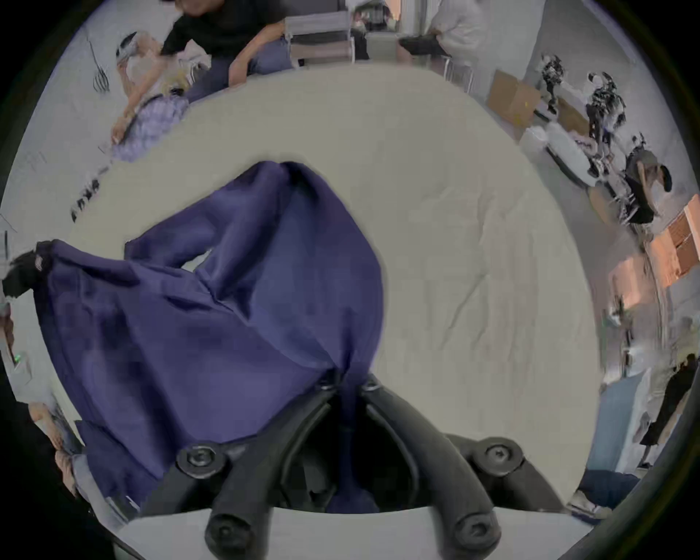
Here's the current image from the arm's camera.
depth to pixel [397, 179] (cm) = 22
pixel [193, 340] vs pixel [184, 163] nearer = pixel [193, 340]
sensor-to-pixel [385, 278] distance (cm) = 18
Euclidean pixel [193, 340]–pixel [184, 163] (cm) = 36
